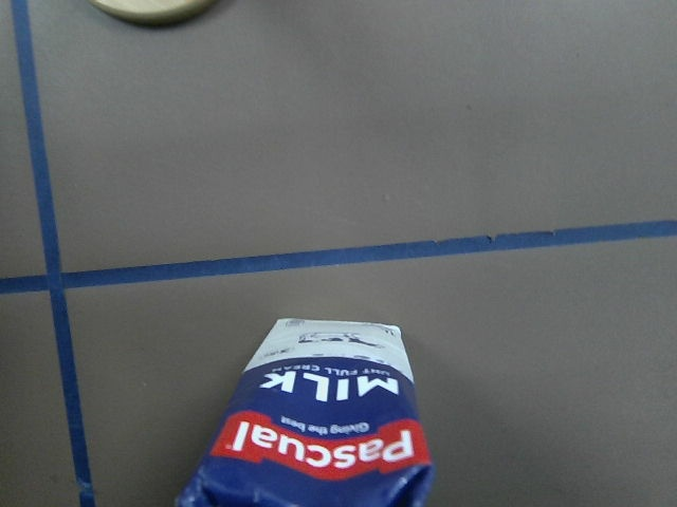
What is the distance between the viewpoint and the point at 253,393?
0.551 feet

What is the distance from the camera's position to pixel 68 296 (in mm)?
302

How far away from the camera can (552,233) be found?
0.291m

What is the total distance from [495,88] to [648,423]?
22.3cm

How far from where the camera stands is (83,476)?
310 mm

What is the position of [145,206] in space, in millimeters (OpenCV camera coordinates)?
(-116, -30, 296)

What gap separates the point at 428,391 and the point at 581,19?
235 millimetres

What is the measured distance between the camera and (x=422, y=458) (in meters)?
0.136

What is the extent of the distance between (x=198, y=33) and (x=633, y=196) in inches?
10.72

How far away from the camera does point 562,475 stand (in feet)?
0.992

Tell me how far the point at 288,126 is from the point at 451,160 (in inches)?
3.85

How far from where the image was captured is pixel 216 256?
29.7 cm

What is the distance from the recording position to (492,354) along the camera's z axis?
297 millimetres

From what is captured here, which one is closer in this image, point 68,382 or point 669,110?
point 669,110

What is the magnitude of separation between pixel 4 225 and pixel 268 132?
0.562 feet

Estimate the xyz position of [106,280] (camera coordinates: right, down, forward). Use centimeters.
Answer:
(-14.2, 1.5, 30.0)

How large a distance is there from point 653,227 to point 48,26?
1.236ft

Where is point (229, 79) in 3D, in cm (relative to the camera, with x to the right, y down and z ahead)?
(-6.5, -10.4, 28.9)

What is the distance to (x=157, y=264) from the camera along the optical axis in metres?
0.298
